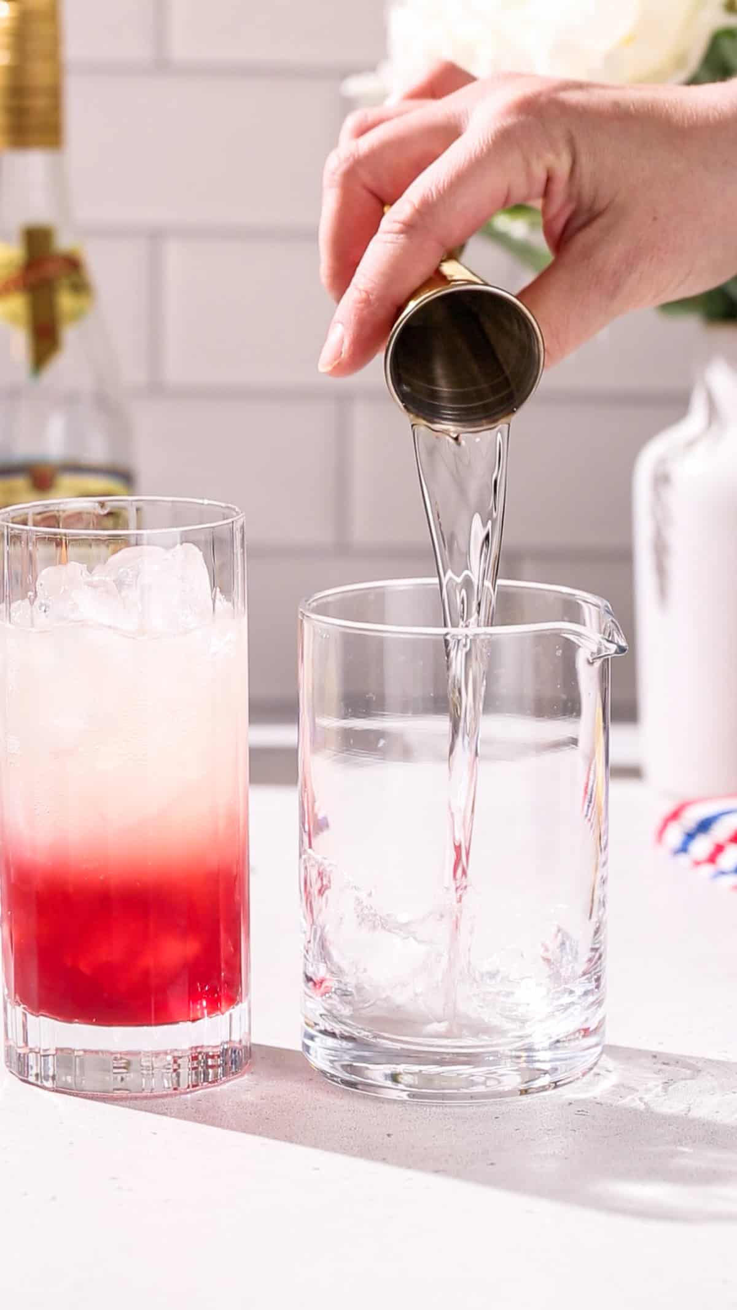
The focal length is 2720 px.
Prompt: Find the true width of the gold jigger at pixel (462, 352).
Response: The real width of the gold jigger at pixel (462, 352) is roughly 1.8 in.

